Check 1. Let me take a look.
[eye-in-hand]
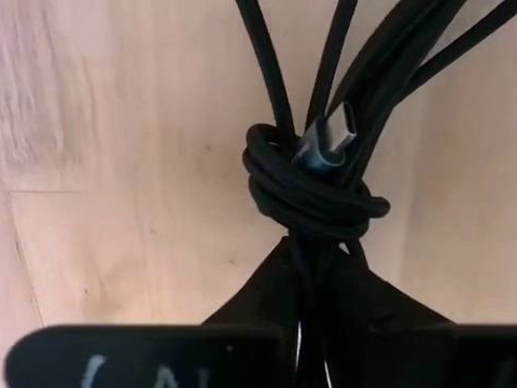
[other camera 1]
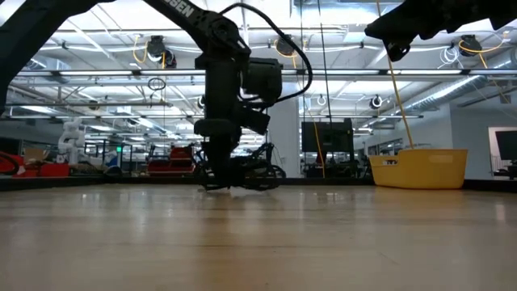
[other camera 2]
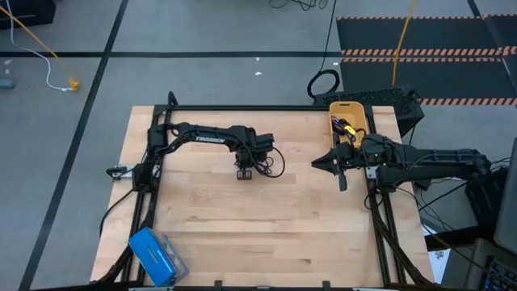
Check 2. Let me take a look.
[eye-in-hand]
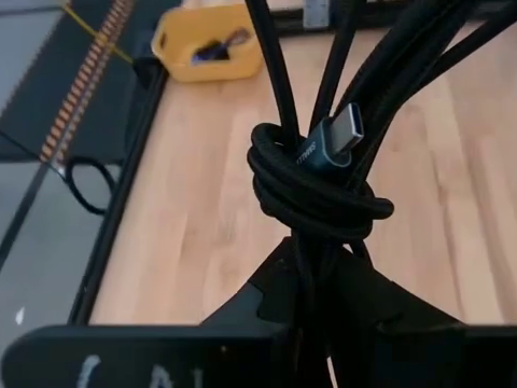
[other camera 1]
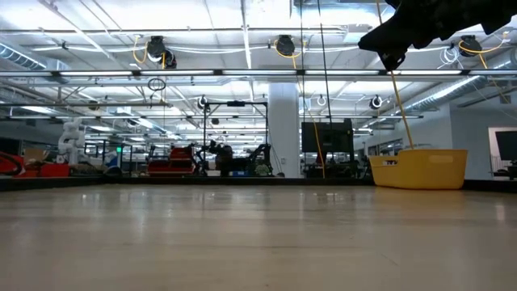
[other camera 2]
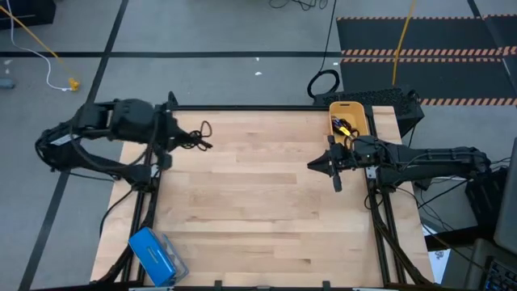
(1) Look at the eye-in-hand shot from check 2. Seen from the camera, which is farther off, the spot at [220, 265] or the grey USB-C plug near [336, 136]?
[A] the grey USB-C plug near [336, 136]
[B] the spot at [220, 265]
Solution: [B] the spot at [220, 265]
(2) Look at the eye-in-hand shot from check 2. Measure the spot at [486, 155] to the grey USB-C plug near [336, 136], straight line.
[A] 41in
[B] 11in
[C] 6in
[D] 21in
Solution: [D] 21in
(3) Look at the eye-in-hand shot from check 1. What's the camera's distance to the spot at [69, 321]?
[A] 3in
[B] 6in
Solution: [B] 6in
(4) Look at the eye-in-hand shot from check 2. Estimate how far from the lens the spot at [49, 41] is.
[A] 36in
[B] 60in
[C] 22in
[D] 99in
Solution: [D] 99in
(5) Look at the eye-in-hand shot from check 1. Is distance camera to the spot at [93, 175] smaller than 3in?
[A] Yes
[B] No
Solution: [B] No
